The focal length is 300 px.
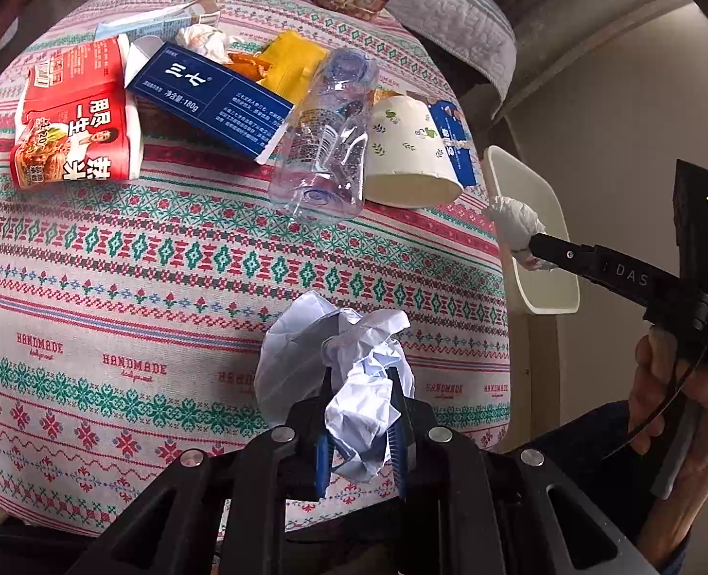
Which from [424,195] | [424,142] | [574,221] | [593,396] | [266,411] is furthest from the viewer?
[574,221]

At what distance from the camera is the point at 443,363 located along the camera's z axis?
0.730ft

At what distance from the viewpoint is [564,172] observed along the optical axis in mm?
636

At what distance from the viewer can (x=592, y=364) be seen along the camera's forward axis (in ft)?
1.823

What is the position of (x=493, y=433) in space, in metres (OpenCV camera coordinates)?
(0.132, 0.137, 0.237)

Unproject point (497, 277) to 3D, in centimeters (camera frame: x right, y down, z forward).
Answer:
(14.4, -1.2, 27.7)

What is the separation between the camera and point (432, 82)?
1.062 feet

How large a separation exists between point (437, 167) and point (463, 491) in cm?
19.3

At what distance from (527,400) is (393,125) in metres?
0.790

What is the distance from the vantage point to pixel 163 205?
0.154 m

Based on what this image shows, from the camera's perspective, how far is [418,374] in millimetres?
209

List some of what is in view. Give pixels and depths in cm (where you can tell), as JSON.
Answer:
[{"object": "paper cup", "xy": [411, 153], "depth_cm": 18.9}, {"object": "dark blue box", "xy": [212, 100], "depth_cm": 12.9}, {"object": "crumpled white paper ball", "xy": [347, 366], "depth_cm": 9.0}, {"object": "bin", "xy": [542, 273]}, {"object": "tissue wad", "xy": [516, 220], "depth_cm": 19.5}, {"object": "clear plastic bottle", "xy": [329, 139]}]

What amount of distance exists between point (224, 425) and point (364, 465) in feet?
0.324

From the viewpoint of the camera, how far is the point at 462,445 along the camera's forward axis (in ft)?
0.218

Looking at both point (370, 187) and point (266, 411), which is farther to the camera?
point (370, 187)

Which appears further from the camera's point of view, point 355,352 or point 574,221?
point 574,221

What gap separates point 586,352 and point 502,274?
55.2 centimetres

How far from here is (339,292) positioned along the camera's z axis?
0.646 feet
